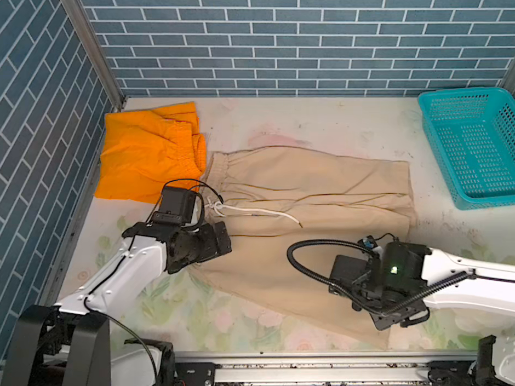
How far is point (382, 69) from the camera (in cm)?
121.0
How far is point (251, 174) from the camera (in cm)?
105.9
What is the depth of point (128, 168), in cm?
102.0
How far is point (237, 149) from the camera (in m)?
1.12
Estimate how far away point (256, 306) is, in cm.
85.1
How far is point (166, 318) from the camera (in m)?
0.84
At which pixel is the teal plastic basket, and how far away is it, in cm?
(487, 157), 110.7 cm
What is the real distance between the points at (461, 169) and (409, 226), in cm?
25.3
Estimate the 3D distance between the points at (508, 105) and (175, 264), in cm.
94.3
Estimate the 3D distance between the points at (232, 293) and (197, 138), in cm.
42.3
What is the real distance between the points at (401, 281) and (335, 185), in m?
0.51
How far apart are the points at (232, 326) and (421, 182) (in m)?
0.58
